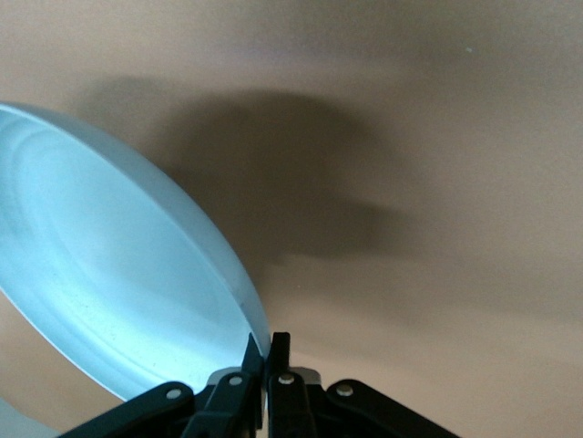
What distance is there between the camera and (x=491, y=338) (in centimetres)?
20.3

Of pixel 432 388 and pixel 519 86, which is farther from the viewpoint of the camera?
pixel 432 388

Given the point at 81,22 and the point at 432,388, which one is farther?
the point at 432,388

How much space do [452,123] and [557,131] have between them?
0.039m

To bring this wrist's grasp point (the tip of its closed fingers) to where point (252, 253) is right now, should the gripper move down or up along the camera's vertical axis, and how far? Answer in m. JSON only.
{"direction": "up", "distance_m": 0.038}

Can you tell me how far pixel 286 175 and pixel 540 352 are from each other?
17.4 centimetres

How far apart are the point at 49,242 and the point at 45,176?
47mm

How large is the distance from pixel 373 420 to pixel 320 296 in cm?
14.1

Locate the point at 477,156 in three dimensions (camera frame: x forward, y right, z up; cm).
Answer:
(15.4, 8.1, 2.8)

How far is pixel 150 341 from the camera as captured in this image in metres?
0.218

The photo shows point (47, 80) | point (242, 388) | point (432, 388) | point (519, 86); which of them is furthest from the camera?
point (432, 388)

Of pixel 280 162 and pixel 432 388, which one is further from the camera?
pixel 432 388

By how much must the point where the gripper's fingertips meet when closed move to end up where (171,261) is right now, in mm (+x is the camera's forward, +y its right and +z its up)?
(20, -53, 38)

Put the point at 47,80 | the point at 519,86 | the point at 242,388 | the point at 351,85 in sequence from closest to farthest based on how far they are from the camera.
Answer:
the point at 242,388
the point at 519,86
the point at 351,85
the point at 47,80

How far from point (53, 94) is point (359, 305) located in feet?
0.791

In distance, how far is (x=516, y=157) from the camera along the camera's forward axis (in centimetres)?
14.9

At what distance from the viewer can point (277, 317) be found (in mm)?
263

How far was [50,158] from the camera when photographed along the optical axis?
0.534 ft

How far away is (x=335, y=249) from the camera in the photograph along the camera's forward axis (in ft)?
0.690

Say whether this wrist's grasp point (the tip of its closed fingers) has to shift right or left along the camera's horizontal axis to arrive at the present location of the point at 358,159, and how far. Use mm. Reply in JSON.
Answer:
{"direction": "right", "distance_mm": 43}

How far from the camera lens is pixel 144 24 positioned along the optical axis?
17.8 centimetres

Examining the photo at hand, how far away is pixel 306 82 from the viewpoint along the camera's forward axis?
6.47 inches

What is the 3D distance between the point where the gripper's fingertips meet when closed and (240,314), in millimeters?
24

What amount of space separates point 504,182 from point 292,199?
105mm

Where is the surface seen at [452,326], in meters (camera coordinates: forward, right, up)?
(0.209, 0.094, -0.063)

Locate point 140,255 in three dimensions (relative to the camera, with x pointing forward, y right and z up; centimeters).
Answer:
(19.0, -8.3, -1.9)

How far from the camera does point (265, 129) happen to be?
7.29 inches
